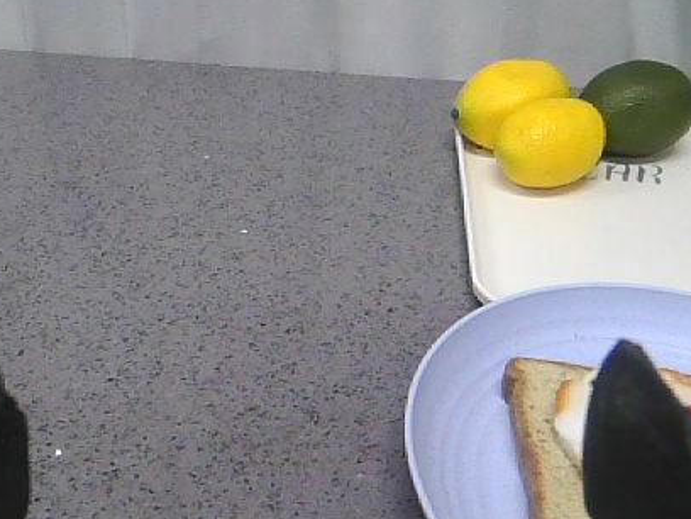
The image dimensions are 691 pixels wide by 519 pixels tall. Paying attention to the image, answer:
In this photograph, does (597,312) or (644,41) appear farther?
(644,41)

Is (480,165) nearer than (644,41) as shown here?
Yes

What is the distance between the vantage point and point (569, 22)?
2.310 ft

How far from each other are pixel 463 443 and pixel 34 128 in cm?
41.6

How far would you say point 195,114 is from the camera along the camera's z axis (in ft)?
2.107

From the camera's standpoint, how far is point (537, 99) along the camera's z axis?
56.2 centimetres

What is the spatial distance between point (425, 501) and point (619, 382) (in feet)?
0.675

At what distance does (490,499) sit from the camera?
0.331 meters

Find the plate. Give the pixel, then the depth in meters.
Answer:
(463, 445), 0.352 meters

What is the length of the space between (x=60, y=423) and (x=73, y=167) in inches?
9.82

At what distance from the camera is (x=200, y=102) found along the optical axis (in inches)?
26.05

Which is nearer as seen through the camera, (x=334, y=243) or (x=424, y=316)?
(x=424, y=316)

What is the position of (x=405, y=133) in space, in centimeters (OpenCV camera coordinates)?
(4.6, -9.6, 63.3)

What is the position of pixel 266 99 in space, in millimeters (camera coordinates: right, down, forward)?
(-64, -131, 675)

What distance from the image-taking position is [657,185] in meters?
0.573

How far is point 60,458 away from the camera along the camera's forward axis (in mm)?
342

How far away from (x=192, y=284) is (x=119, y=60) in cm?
36.0

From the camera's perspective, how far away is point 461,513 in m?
0.318
